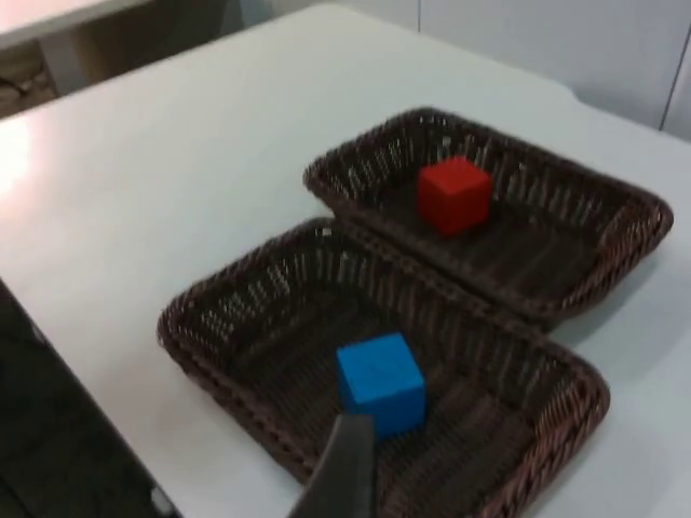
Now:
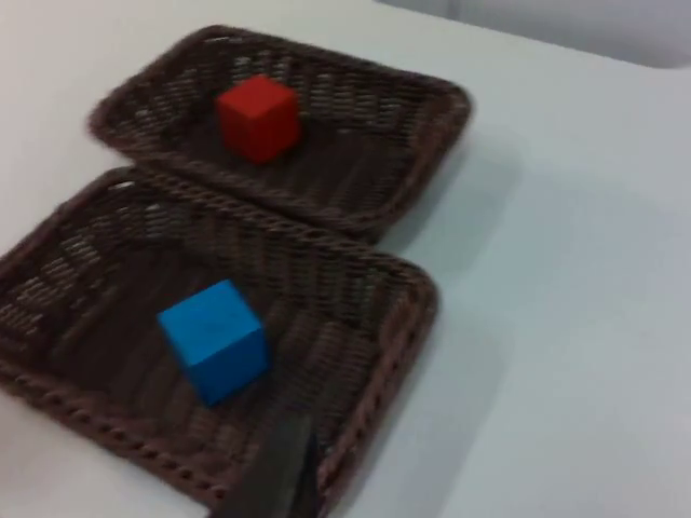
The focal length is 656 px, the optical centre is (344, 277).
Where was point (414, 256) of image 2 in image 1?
[586, 353]
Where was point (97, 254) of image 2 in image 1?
[290, 286]
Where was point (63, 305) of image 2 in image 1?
[253, 325]
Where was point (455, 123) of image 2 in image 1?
[650, 234]
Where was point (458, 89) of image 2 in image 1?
[657, 202]
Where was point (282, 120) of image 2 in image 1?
[476, 200]
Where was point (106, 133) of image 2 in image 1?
[318, 185]
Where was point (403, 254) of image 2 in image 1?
[575, 348]
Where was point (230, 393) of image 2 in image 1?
[382, 439]
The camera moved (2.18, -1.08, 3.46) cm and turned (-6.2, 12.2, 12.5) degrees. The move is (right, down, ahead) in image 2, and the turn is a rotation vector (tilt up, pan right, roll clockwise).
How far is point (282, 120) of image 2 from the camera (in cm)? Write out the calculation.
In image 1: (476, 200)
Lens distortion: small
With the camera's turn undone = (476, 200) rotated by (6.2, -12.2, -12.5) degrees = (309, 117)
Parallax in x = 309 - 282 = 27 px
Pixels from centre = 309 - 344 = -35 px
Depth = (focal length * move right - pixels from centre * move ahead) / parallax = (656 * 2.18 - (-35) * 3.46) / 27 = (1430.08 - (-121.1)) / 27 = 1551.18 / 27 = 57.5 cm
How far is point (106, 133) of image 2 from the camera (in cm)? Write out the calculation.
In image 1: (318, 185)
Lens distortion: small
With the camera's turn undone = (318, 185) rotated by (6.2, -12.2, -12.5) degrees = (145, 131)
Parallax in x = 145 - 106 = 39 px
Pixels from centre = 145 - 344 = -199 px
Depth = (focal length * move right - pixels from centre * move ahead) / parallax = (656 * 2.18 - (-199) * 3.46) / 39 = (1430.08 - (-688.54)) / 39 = 2118.62 / 39 = 54.3 cm
